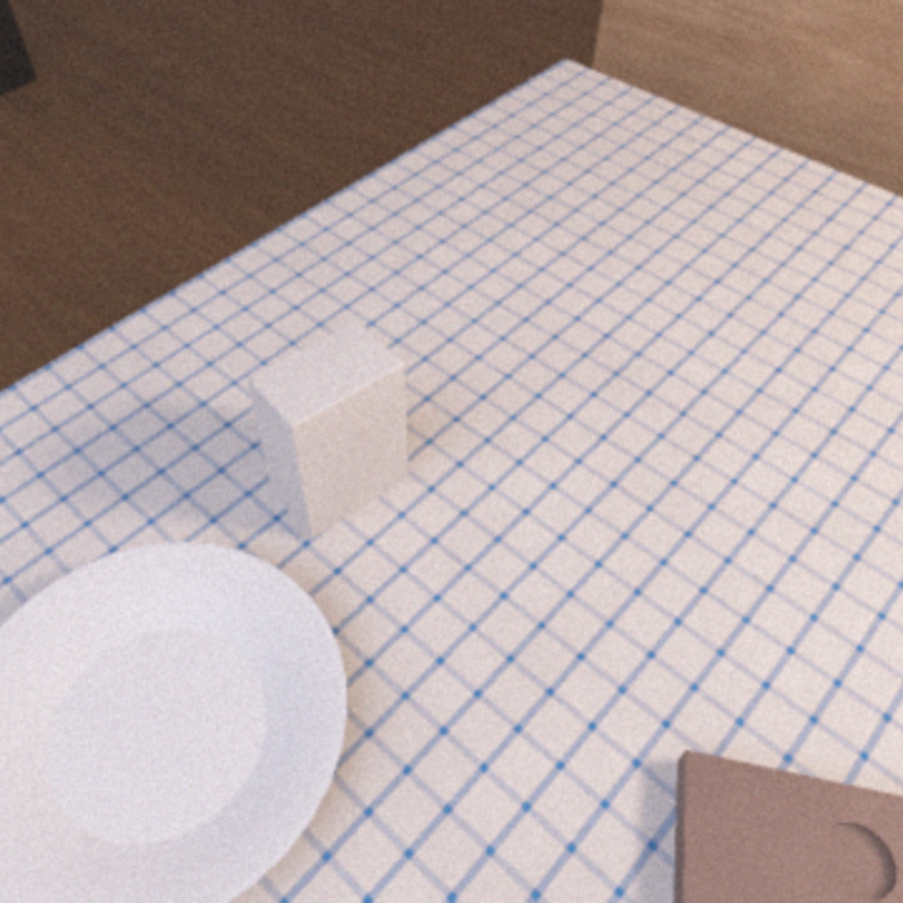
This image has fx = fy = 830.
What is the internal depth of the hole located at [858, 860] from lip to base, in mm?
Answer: 3 millimetres
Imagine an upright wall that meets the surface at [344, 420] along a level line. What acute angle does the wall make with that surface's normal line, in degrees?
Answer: 90 degrees
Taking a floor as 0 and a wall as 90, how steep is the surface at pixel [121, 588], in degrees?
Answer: 29 degrees
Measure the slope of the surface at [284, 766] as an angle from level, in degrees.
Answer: 28 degrees
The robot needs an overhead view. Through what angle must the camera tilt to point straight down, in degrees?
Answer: 39 degrees
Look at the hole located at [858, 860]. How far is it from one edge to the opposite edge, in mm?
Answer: 27 millimetres
